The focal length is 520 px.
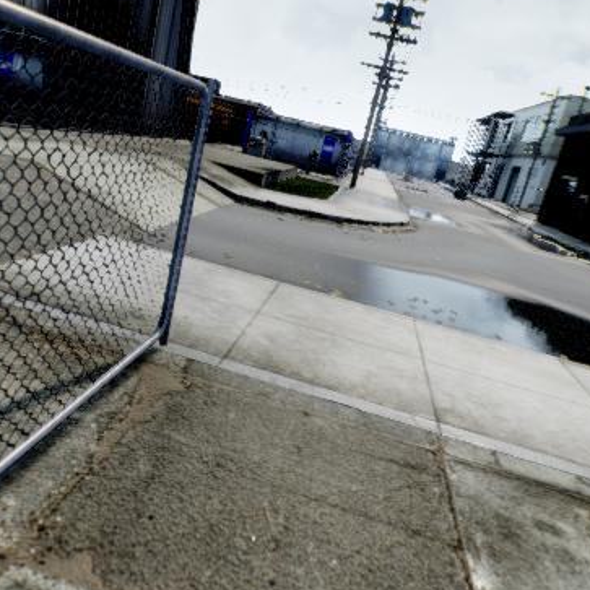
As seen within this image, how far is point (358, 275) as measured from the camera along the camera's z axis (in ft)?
31.2

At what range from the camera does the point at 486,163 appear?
201 feet

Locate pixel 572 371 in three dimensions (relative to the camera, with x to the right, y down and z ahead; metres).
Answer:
(3.35, 0.90, 6.53)

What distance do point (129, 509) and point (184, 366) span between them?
1636 mm

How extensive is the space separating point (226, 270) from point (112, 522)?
4.75 m

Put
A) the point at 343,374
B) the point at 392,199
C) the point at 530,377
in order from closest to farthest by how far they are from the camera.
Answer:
the point at 343,374 < the point at 530,377 < the point at 392,199

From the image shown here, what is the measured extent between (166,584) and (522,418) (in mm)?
3640

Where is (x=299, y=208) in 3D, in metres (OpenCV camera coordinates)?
(0.12, -2.50, 14.74)

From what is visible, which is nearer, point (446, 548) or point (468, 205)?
point (446, 548)

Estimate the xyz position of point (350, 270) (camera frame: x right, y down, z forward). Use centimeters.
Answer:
(102, -48, 974)

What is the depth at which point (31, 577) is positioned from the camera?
2.19 metres

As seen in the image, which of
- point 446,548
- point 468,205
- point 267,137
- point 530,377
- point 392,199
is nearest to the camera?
point 446,548

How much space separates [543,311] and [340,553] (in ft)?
29.2

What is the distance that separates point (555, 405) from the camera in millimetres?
5353

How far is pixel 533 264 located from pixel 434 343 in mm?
11850

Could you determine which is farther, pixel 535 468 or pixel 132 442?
pixel 535 468

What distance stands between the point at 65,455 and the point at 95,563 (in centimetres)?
75

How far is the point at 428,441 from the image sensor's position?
4.07 meters

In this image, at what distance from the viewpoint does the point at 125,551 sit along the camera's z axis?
243 centimetres

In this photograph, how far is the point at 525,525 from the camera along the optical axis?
338 centimetres

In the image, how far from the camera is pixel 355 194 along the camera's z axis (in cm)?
2372

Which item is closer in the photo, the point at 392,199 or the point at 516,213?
the point at 392,199

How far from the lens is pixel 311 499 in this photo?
309cm
